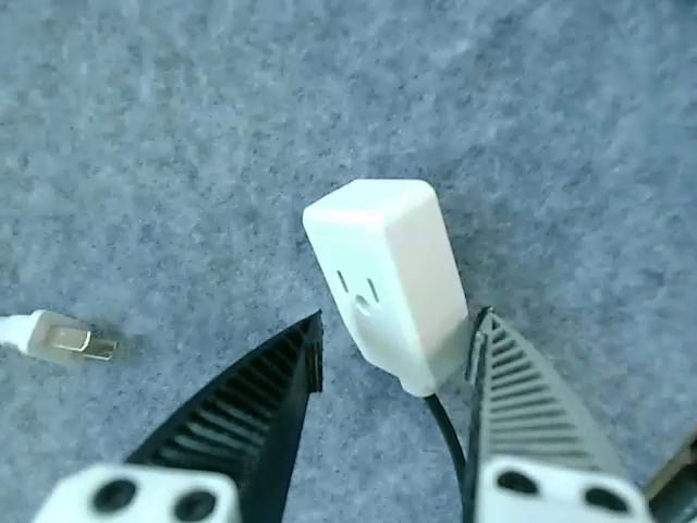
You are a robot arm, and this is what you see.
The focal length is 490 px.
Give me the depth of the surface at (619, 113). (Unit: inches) Depth: 4.5 in.
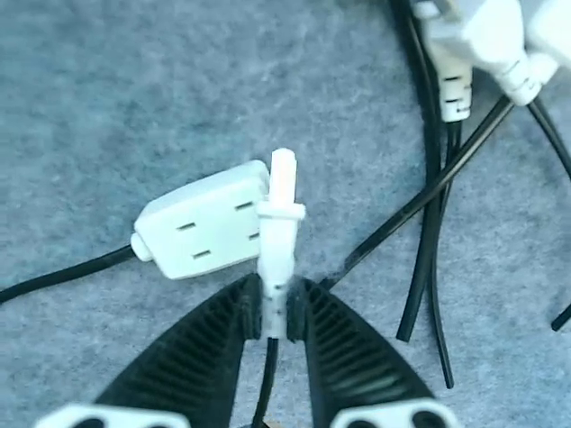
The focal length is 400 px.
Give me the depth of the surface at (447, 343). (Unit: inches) Depth: 7.7 in.
